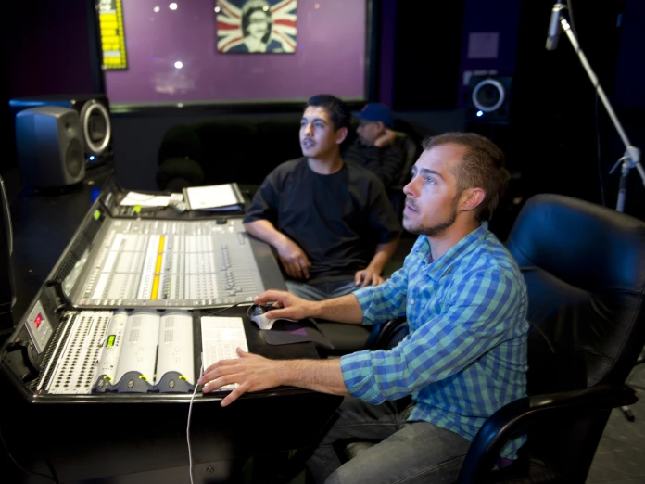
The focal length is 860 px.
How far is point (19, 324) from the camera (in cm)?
205.5
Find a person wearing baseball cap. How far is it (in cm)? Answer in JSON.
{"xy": [377, 145], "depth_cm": 427.9}
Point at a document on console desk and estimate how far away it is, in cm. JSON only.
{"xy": [214, 197], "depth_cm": 324.6}
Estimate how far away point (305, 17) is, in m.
5.110
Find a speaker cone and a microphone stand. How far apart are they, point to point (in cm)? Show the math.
Speaker cone: pixel (95, 127), depth ≈ 362.4 cm
Microphone stand: pixel (628, 148), depth ≈ 329.5 cm
Difference in the image plane ≈ 212.7 cm
Depth difference = 362.4 − 329.5 = 32.9 cm
Total distance = √(difference in the image plane² + depth difference²) = √(212.7² + 32.9²) = 215.2 cm
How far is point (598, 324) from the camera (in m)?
2.212
